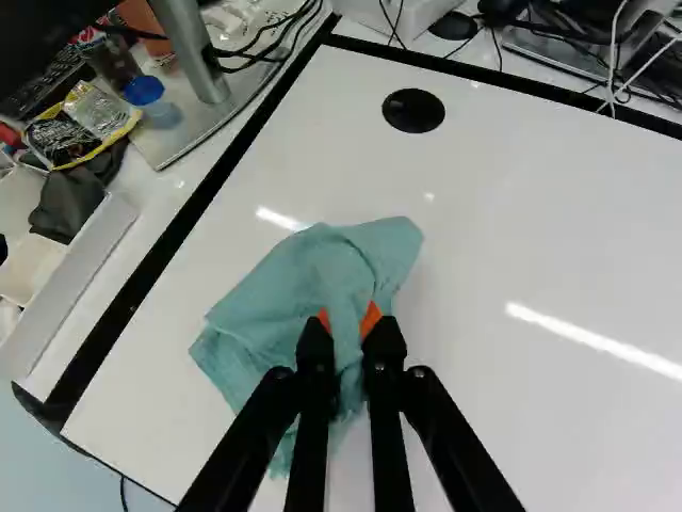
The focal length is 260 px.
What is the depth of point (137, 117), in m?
0.41
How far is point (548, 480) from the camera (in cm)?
20.4
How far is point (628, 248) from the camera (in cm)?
28.0
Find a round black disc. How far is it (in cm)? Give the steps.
Position in the image: (412, 111)
Endpoints: (383, 110), (444, 110)
Apparent span = 444 - 383 = 61 px
Physical span ≈ 8.8 cm
Depth = focal length × physical span / apparent span = 260 × 8.8 / 61 = 37.5 cm
